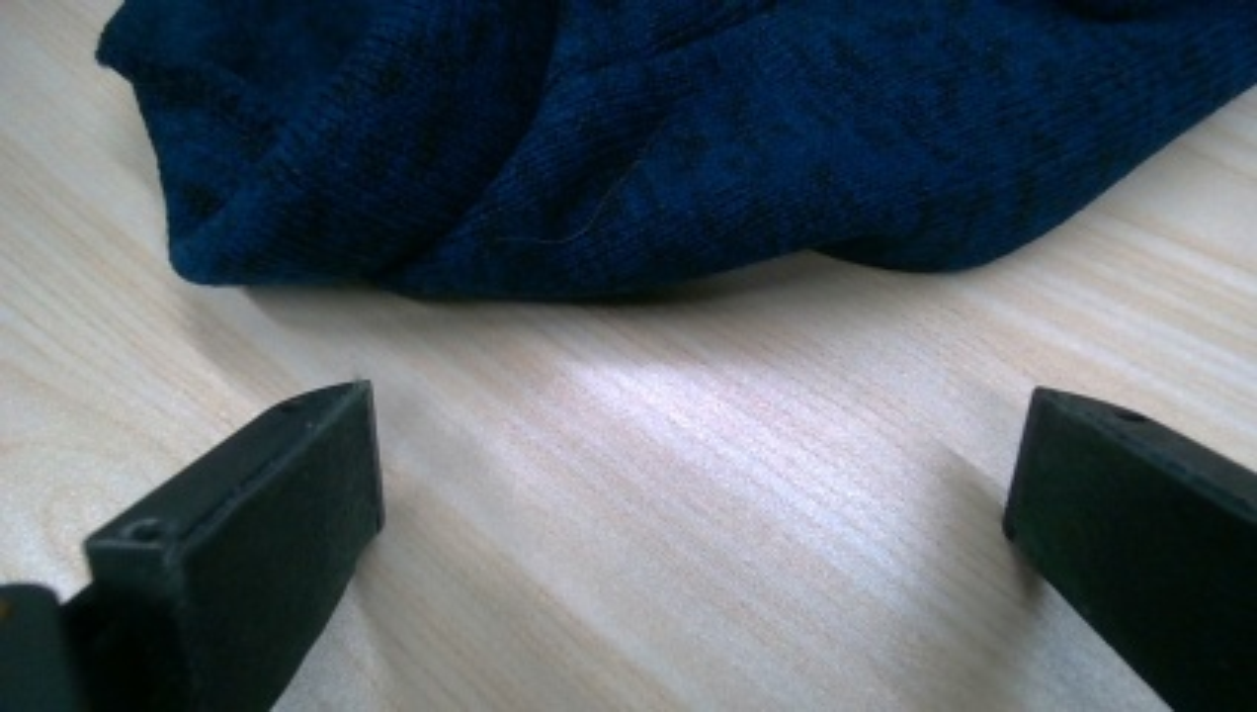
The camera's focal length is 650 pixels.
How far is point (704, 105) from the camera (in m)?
0.106
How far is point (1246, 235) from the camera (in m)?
0.123
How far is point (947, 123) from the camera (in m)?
0.102
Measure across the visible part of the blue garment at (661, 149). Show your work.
Actual size ≈ 17.4 cm
Endpoints: (155, 149), (1157, 149)
Size in pixels = 1157 - 155 = 1002 px
